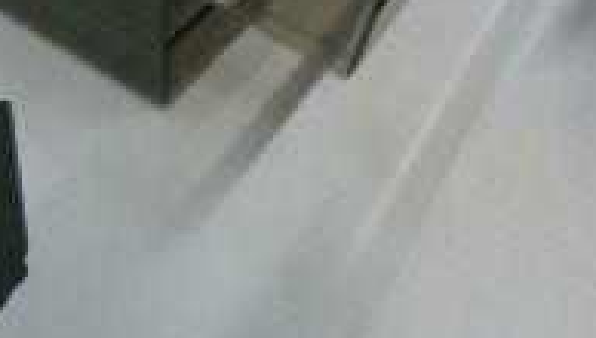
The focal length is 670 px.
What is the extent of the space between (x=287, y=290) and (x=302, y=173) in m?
0.050

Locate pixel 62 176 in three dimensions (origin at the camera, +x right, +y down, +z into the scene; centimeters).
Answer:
(-8.8, 0.3, 25.0)

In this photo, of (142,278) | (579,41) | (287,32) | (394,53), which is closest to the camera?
(287,32)

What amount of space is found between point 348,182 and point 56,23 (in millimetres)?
137

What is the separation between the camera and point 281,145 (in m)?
0.273

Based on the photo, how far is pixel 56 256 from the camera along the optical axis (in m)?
0.233

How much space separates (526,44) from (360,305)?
16.8cm

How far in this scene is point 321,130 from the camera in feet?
0.922

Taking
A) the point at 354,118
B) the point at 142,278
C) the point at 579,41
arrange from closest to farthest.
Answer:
1. the point at 142,278
2. the point at 354,118
3. the point at 579,41

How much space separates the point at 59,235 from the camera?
23.7 centimetres

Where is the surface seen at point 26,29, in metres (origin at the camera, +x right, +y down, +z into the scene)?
(-0.119, -0.061, 0.285)

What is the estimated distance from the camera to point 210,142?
268 millimetres

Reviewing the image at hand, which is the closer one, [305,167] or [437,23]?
[305,167]

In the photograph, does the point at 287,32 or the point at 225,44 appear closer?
the point at 287,32

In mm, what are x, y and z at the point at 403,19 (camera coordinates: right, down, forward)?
(52, -74, 326)

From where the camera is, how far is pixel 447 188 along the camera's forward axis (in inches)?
10.81

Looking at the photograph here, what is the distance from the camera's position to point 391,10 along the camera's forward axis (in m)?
0.207

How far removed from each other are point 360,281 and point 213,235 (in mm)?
56

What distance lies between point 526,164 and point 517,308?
6.7cm

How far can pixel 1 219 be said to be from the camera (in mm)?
83

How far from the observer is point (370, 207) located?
0.865 feet

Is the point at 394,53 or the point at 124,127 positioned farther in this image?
the point at 394,53
